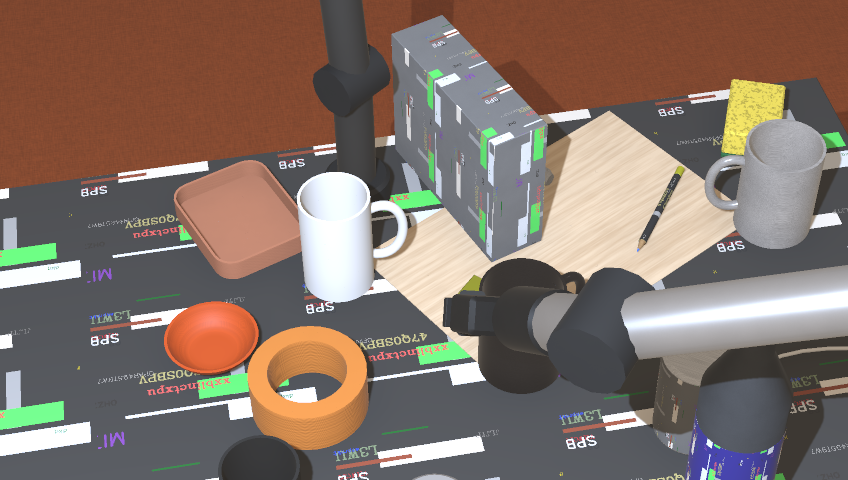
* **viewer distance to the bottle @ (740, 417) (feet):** 4.4
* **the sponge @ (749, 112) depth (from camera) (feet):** 6.0
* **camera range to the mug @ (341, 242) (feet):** 5.3
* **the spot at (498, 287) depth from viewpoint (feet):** 5.3
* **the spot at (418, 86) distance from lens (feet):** 5.6
